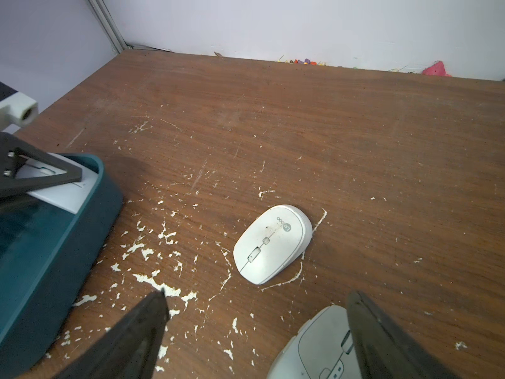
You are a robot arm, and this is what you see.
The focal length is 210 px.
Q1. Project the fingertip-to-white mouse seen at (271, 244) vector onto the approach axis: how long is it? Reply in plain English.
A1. 0.122 meters.

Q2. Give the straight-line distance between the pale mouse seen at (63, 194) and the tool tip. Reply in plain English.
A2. roughly 0.276 meters

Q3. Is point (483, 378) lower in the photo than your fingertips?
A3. Yes.

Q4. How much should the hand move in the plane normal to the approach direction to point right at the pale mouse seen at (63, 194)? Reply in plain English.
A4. Shift 0.225 meters left and 0.032 meters down.

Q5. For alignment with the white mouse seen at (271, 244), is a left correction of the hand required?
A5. No.

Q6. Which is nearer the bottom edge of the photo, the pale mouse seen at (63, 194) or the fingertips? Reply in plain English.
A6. The fingertips are nearer the bottom of the photo than the pale mouse seen at (63, 194).

